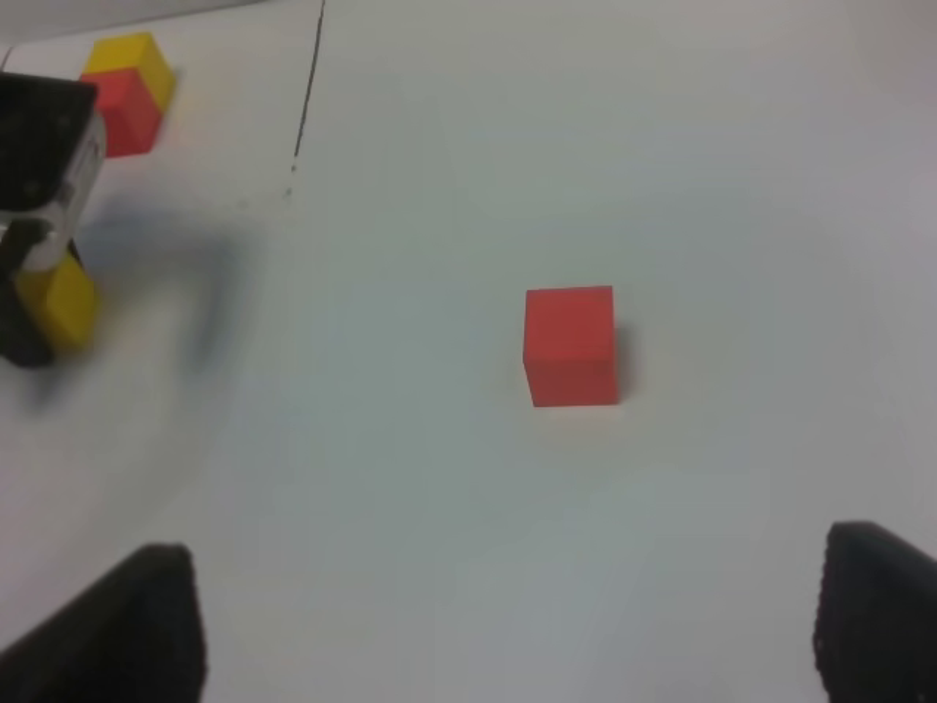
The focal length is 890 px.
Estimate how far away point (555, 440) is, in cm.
41.3
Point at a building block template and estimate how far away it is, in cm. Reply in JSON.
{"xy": [123, 90], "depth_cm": 57.7}
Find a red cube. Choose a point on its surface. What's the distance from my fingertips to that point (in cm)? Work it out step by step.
Where the fingertips would meet: pixel (490, 574), depth ≈ 12.0 cm
Red cube: pixel (573, 344), depth ≈ 39.6 cm
Forward = object depth − fingertip depth = 39.6 − 12.0 = 27.6 cm
Right of the fingertips ≈ 4.3 cm
Down from the fingertips ≈ -3.3 cm
Straight-line distance = √(forward² + right² + down²) = √(27.6² + 4.3² + (-3.3)²) = 28.1 cm
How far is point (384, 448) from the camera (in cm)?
42.6
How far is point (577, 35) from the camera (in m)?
0.606
